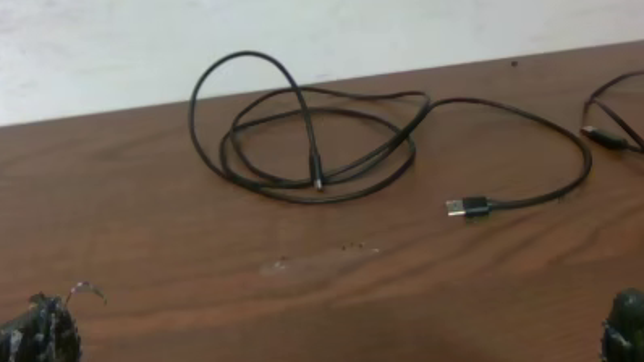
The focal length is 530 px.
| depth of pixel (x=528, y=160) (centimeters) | 44.9 |
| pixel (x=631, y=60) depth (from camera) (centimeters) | 60.9 |
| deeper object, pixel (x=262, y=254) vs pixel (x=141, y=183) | pixel (x=141, y=183) |
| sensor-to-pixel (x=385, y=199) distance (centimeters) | 41.8 |
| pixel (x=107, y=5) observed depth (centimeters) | 52.4 |
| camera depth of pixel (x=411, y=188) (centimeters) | 42.8 |
